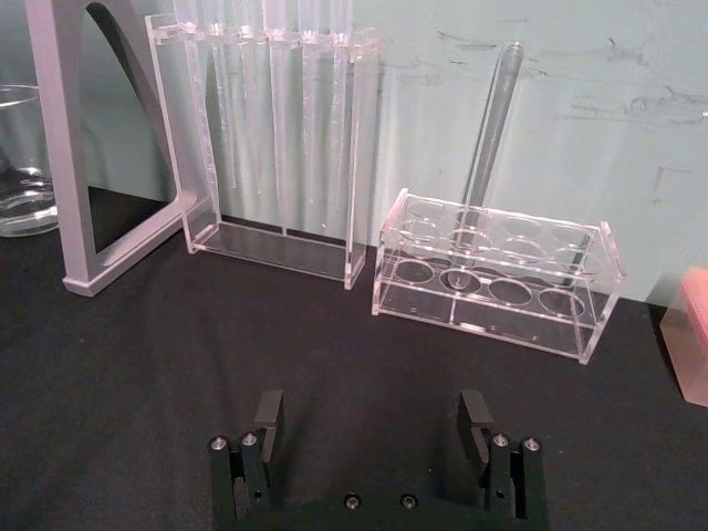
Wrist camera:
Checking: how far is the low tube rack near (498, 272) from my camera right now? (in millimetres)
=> Depth: 366 mm.
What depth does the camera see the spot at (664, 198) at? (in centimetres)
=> Approximately 31.4 cm.
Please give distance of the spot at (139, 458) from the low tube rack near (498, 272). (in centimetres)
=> Best guess: 28.9 cm.
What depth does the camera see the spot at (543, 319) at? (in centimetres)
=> The camera is 32.8 cm from the spot at (543, 319).
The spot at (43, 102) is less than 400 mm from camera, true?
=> yes
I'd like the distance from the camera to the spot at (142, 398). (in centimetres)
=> 25.8 cm, roughly.
